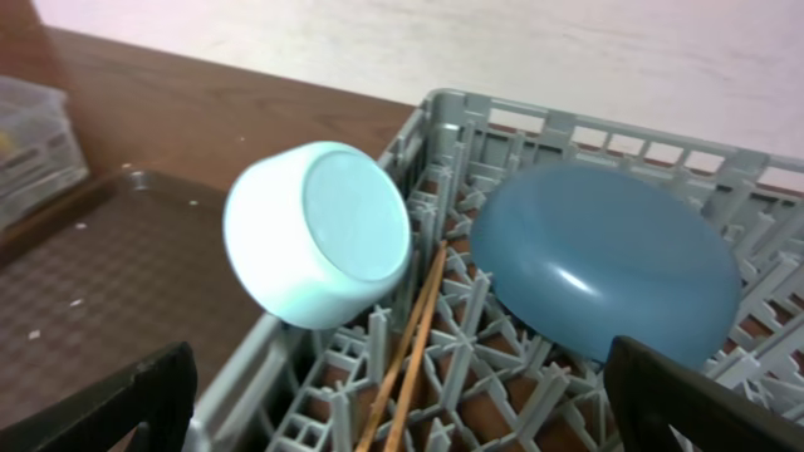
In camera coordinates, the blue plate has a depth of 26.1cm.
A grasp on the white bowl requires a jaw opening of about 11.0cm.
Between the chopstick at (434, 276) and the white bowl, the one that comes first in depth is the white bowl.
